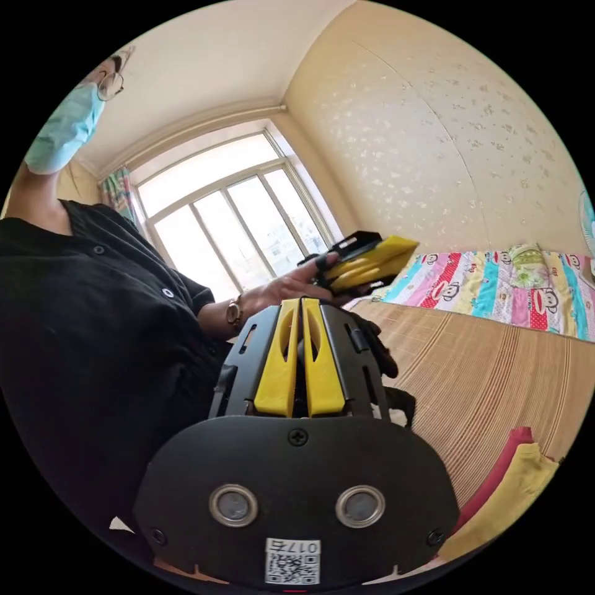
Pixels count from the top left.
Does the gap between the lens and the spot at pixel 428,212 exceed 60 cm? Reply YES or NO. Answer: YES.
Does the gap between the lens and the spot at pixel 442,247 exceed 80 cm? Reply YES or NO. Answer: YES.
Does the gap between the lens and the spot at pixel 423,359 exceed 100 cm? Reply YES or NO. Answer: NO.
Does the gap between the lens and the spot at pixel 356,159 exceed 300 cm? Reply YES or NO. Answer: NO.
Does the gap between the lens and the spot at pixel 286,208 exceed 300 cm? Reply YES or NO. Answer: NO.
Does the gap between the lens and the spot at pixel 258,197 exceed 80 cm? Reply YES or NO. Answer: YES.
